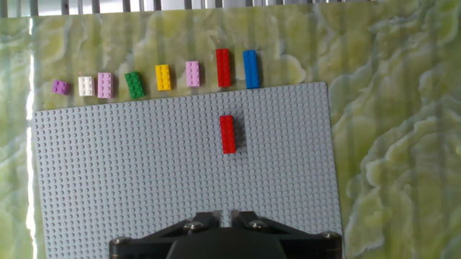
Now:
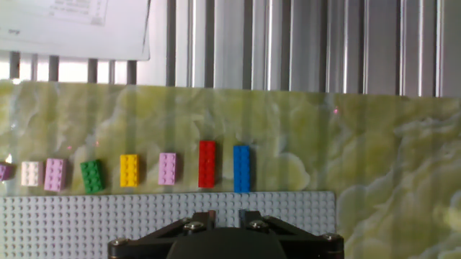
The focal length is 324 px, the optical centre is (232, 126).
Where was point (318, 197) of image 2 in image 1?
[313, 87]
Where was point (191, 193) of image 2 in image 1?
[213, 93]
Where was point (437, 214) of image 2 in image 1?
[410, 92]
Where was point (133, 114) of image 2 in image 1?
[161, 34]
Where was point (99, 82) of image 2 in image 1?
[132, 11]
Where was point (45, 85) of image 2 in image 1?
[89, 16]
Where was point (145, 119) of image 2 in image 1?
[171, 37]
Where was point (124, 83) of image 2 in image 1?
[152, 9]
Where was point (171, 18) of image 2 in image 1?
out of view
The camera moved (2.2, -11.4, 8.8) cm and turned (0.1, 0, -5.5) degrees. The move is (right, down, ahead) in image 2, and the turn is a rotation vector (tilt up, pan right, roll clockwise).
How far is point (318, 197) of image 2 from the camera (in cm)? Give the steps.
In image 1: (313, 87)
Lens distortion: small
With the camera's turn undone = (313, 87) rotated by (-0.1, 0, 5.5) degrees = (316, 96)
Shift in y = 96 - 197 = -101 px
Pixels from centre = 96 - 126 = -30 px
Depth = (focal length · move down - pixels from centre · move ahead) / shift = (324 · (-11.4) - (-30) · 8.8) / (-101) = (-3693.6 - (-264)) / (-101) = -3429.6 / (-101) = 34.0 cm
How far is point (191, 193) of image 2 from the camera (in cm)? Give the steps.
In image 1: (213, 93)
Lens distortion: small
With the camera's turn undone = (213, 93) rotated by (-0.1, 0, 5.5) degrees = (216, 92)
Shift in y = 92 - 193 = -101 px
Pixels from centre = 92 - 126 = -34 px
Depth = (focal length · move down - pixels from centre · move ahead) / shift = (324 · (-11.4) - (-34) · 8.8) / (-101) = (-3693.6 - (-299.2)) / (-101) = -3394.4 / (-101) = 33.6 cm
